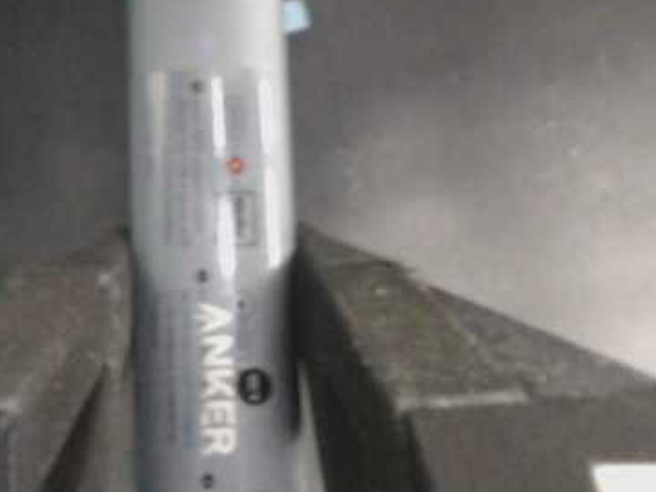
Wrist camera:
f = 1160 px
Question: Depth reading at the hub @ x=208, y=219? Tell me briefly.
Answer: The distance from the camera to the hub @ x=208, y=219 is 15 cm.

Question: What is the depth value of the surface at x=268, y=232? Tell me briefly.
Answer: The surface at x=268, y=232 appears at a camera distance of 15 cm.

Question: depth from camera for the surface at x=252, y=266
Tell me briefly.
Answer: The z-distance from the camera to the surface at x=252, y=266 is 15 cm.

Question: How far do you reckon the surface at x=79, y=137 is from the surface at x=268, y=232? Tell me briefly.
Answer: The surface at x=79, y=137 and the surface at x=268, y=232 are 12 cm apart.

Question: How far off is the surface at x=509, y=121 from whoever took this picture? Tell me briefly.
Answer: The surface at x=509, y=121 sits 26 cm from the camera.

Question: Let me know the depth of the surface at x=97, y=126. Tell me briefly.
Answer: Looking through the camera, the surface at x=97, y=126 is about 26 cm away.

